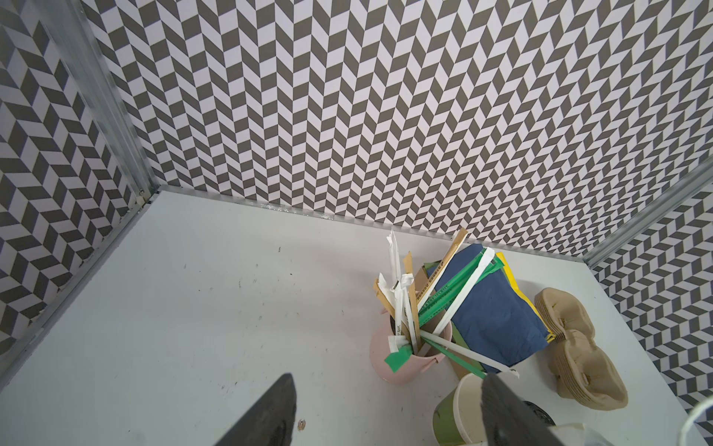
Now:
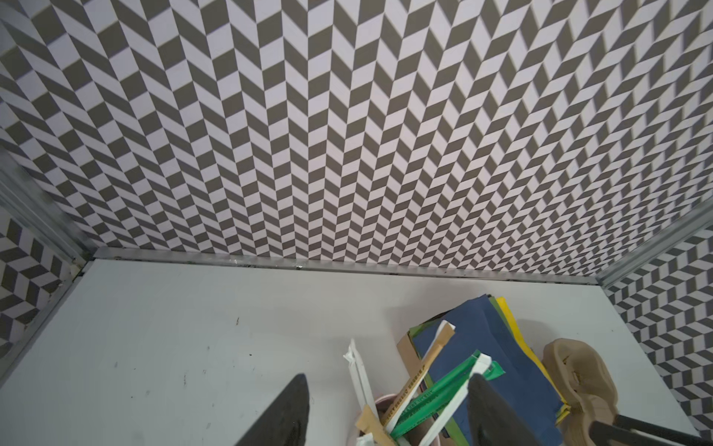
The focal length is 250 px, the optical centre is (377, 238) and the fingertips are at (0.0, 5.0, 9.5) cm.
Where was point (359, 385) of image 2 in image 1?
[395, 266]
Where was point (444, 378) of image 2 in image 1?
[457, 274]
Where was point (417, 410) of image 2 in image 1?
[434, 304]
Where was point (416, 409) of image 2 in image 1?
[433, 303]
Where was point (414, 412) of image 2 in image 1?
[431, 306]
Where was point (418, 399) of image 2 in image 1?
[434, 296]
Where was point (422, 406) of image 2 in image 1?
[438, 300]
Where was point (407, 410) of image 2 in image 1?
[426, 305]
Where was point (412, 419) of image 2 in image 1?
[430, 311]
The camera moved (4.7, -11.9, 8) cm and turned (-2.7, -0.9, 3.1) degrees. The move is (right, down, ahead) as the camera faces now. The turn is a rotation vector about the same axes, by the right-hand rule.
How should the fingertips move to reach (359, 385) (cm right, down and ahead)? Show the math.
Match in image 1: (395, 266)
Lens distortion: small
Without the rotation = (395, 266) rotated by (2.7, 0.9, -3.1) degrees = (400, 253)
Disparity in y = 253 − 385 = -132 px
Pixels from centre = 253 − 238 = 15 px
Depth = (focal length × move down − pixels from centre × move ahead) ÷ disparity = (250 × (-11.9) − 15 × 8) ÷ (-132) = (-2975 − 120) ÷ (-132) = -3095 ÷ (-132) = 23.4 cm
Right of the camera ≈ -1.8 cm
Down from the camera ≈ 12.8 cm
Offset = (right, down, depth) − fingertips = (-1.8, 12.8, 23.4) − (0.0, 5.0, 9.5) = (-1.8, 7.8, 13.9) cm
Between the fingers? no
